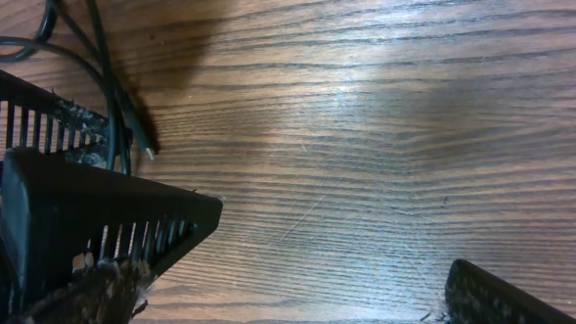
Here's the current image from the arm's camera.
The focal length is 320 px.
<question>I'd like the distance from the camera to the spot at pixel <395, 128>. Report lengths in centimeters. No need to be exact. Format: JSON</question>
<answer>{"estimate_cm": 14}</answer>
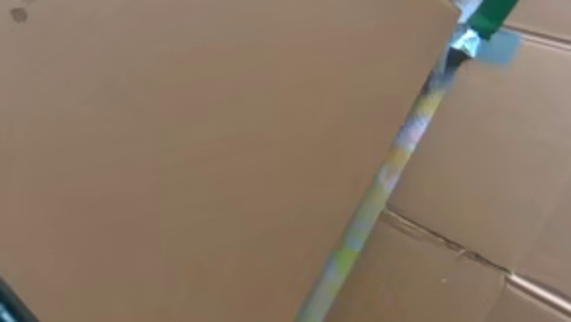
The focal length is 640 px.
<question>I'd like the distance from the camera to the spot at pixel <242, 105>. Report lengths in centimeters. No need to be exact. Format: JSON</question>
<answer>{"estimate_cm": 75}</answer>
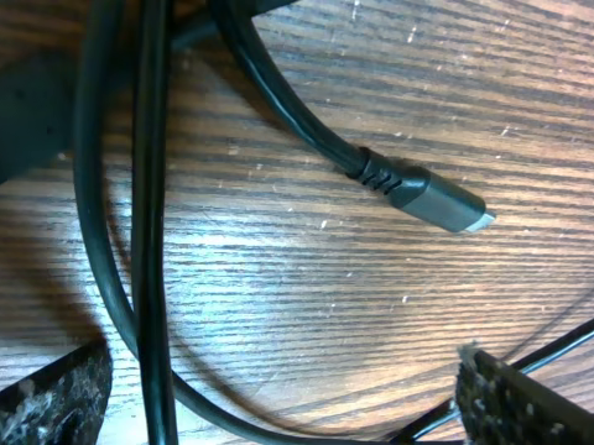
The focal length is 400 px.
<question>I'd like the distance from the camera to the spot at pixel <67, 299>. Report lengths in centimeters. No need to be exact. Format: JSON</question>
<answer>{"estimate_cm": 8}</answer>
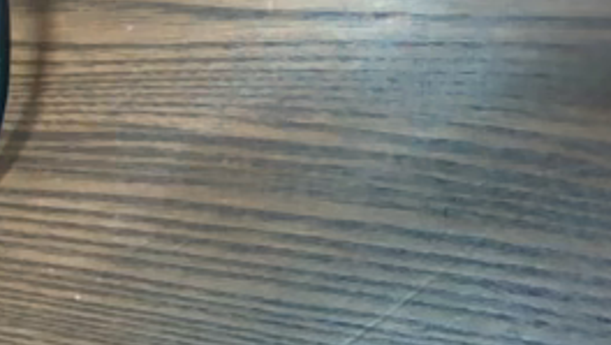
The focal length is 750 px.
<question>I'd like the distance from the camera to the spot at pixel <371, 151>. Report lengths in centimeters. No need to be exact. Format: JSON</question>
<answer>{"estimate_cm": 16}</answer>
